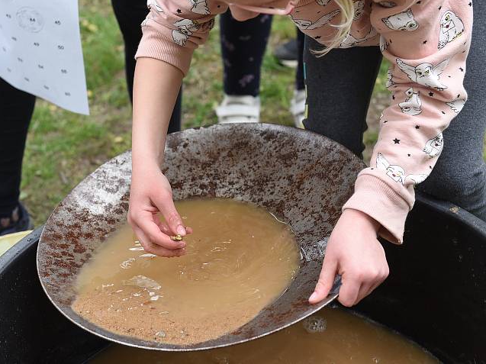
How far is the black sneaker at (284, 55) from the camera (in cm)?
270.5
